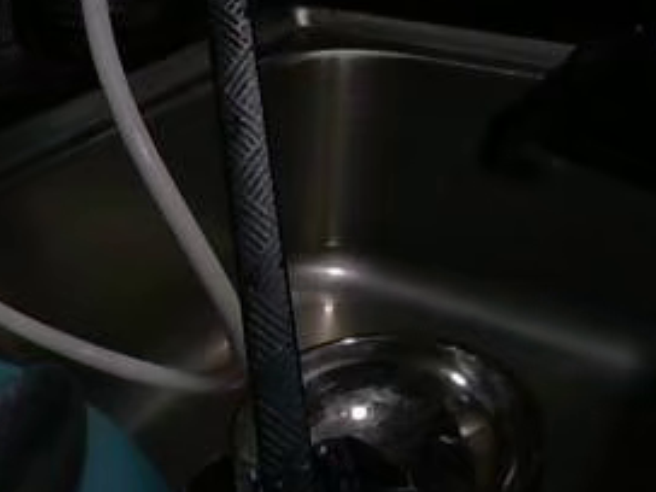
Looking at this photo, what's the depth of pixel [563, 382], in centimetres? about 65.5 centimetres
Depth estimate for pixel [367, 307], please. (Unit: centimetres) about 70.4 centimetres
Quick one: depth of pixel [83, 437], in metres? about 0.240 metres
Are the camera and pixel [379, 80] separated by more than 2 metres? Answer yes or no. no
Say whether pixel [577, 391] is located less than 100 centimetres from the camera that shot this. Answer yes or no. yes
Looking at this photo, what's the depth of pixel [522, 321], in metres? about 0.691 metres
